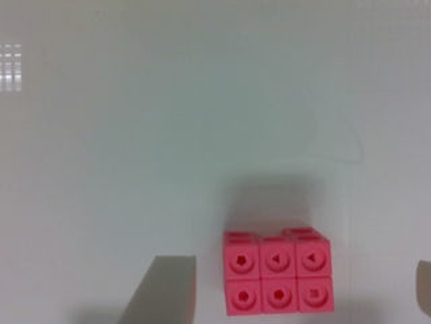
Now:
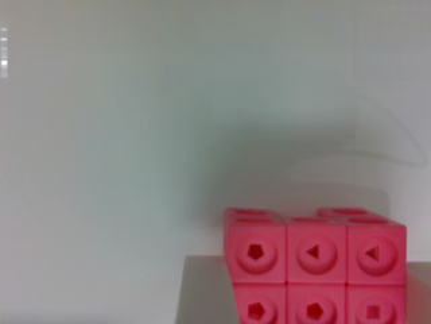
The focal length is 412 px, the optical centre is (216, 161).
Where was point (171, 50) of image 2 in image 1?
[189, 124]
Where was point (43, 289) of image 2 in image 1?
[108, 279]
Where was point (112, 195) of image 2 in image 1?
[152, 217]
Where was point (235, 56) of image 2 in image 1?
[230, 127]
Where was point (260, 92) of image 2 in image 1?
[247, 150]
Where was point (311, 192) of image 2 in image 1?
[281, 214]
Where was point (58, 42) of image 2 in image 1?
[117, 119]
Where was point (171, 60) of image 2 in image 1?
[189, 130]
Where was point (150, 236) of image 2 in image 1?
[176, 244]
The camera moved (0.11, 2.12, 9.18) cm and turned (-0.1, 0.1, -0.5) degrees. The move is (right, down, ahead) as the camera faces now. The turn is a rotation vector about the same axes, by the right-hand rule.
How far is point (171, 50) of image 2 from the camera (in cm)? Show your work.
Match in image 1: (189, 124)
Lens distortion: small
Without the rotation = (189, 124) rotated by (0.1, -0.1, 0.5) degrees = (189, 123)
Parallax in y = 123 - 50 = 73 px
Pixels from centre = 123 - 161 = -38 px
Depth = (focal length * move down - pixels from centre * move ahead) / parallax = (412 * 2.12 - (-38) * 9.18) / 73 = (873.44 - (-348.84)) / 73 = 1222.28 / 73 = 16.7 cm
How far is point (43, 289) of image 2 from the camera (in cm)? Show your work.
Match in image 1: (108, 279)
Lens distortion: small
Without the rotation = (108, 279) rotated by (0.1, -0.1, 0.5) degrees = (106, 277)
Parallax in x = 106 - 43 = 63 px
Pixels from centre = 106 - 216 = -110 px
Depth = (focal length * move right - pixels from centre * move ahead) / parallax = (412 * 0.11 - (-110) * 9.18) / 63 = (45.32 - (-1009.8)) / 63 = 1055.12 / 63 = 16.7 cm
